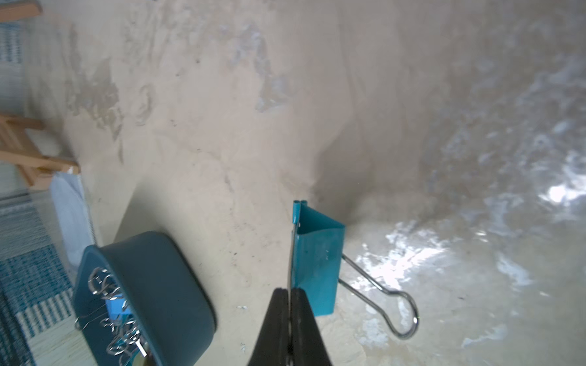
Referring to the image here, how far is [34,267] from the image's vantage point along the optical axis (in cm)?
61.5

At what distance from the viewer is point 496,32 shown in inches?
3.59

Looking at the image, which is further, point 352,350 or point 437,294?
point 352,350

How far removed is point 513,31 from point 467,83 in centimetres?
2.1

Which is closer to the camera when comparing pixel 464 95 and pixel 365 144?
pixel 464 95

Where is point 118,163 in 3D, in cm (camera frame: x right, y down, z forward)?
(-23.4, -2.4, 29.1)

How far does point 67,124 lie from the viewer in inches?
14.00

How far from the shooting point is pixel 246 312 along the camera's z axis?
21.9 cm

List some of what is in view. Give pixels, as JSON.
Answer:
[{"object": "teal binder clip", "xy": [317, 265]}]

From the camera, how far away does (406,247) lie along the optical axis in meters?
0.13

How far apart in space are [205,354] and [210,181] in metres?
0.22

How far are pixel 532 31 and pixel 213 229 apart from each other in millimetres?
236

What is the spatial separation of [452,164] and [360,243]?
6.5 cm

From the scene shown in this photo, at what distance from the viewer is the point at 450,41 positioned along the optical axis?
0.10 m

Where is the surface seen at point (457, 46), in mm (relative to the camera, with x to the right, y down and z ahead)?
(73, -57, 98)

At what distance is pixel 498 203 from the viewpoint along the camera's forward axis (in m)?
0.10

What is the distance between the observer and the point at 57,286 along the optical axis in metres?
0.62

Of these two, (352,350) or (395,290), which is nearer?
(395,290)
